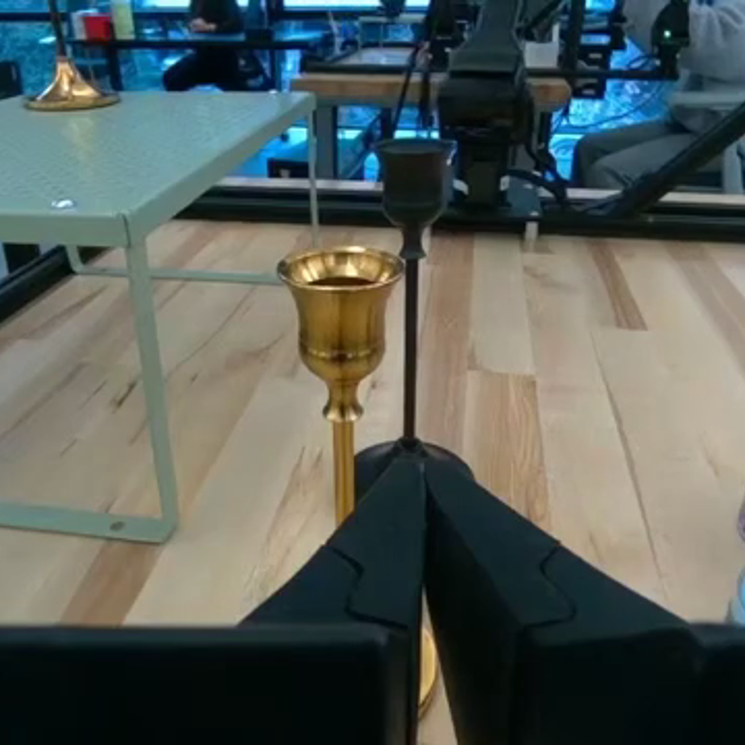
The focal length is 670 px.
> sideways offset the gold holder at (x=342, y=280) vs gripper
left 1.6 centimeters
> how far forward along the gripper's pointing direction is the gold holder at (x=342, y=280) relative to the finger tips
roughly 8.5 centimeters
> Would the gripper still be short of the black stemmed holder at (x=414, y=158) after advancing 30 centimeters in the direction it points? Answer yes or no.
no
